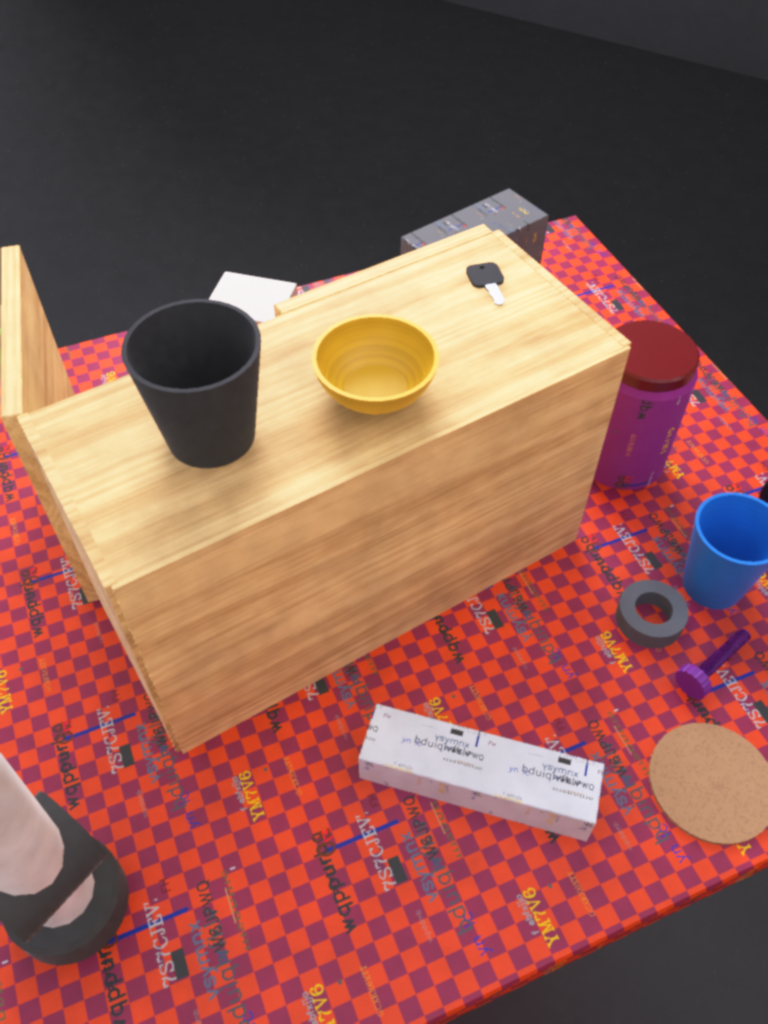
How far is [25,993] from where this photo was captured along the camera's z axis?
1.988 ft

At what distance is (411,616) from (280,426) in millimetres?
233

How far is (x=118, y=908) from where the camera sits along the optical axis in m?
0.617

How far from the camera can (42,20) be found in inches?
138.30

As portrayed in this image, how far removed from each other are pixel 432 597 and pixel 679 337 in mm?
316

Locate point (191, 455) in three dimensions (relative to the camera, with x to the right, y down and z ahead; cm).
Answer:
(-12.1, -3.6, 57.1)

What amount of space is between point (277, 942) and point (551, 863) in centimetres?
20.3

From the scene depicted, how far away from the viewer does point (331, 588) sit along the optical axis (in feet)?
2.162

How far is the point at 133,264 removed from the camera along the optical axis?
257.2 centimetres

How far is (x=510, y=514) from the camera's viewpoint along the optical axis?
73.2cm

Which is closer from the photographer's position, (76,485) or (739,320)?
(76,485)

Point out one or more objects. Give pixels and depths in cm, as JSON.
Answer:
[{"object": "coaster", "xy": [710, 783], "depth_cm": 69.2}]

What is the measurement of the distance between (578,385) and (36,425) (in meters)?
0.377

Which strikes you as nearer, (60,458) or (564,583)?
(60,458)

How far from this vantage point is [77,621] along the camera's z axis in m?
0.784

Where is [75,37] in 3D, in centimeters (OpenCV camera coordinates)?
(-116.8, -179.6, 342.6)

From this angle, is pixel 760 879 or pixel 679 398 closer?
pixel 679 398

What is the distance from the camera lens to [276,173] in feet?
9.378
